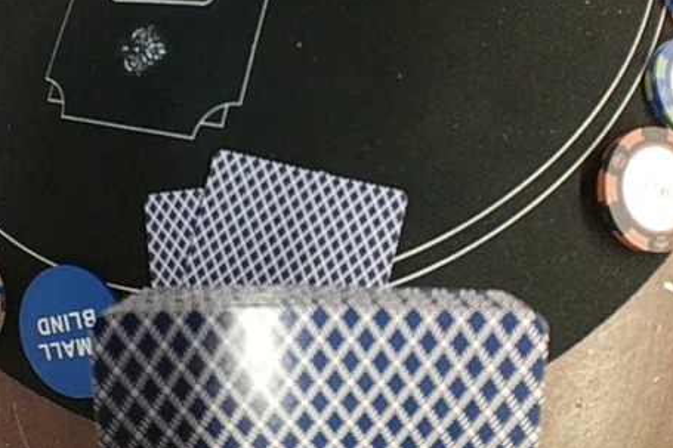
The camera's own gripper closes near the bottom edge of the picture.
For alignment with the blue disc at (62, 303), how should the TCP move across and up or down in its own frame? Go 3.6 inches to the left and 0.8 inches down.
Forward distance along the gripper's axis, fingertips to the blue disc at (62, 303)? Around 2.4 inches to go.
